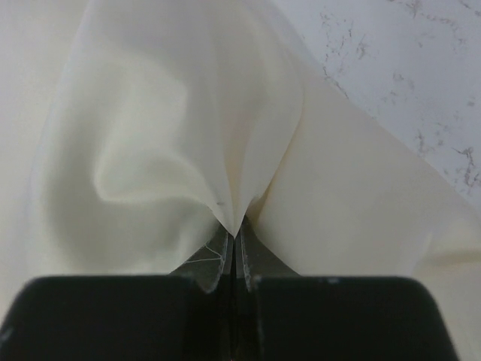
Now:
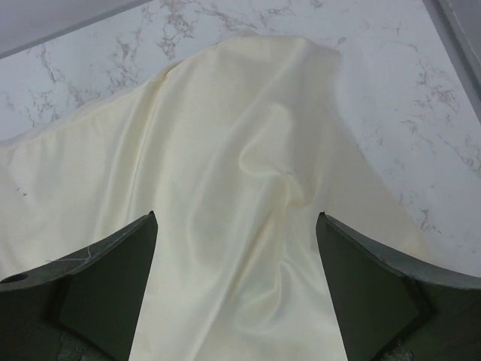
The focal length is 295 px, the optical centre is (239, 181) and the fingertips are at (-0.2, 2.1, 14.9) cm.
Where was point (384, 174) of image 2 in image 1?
[381, 107]
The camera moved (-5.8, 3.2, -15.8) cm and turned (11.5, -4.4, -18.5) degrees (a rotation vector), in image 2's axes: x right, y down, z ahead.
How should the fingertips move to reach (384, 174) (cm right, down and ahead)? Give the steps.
In image 1: (381, 107)
Lens distortion: small
Corrected for the turn = (381, 107) rotated by (-11.5, 4.4, 18.5) degrees = (415, 218)
Disparity in y = 218 − 174 = 44 px
Pixels from centre = 218 − 181 = 37 px
Depth = (focal length × move down − pixels from centre × move ahead) / disparity = (295 × 3.2 − 37 × (-15.8)) / 44 = (944 − (-584.6)) / 44 = 1528.6 / 44 = 34.7 cm
Right of the camera ≈ 17.3 cm
Down from the camera ≈ -0.8 cm
From the fingertips = (right, down, depth) − fingertips = (17.3, -0.8, 34.7) − (-0.2, 2.1, 14.9) = (17.5, -2.9, 19.8) cm
Between the fingers? no
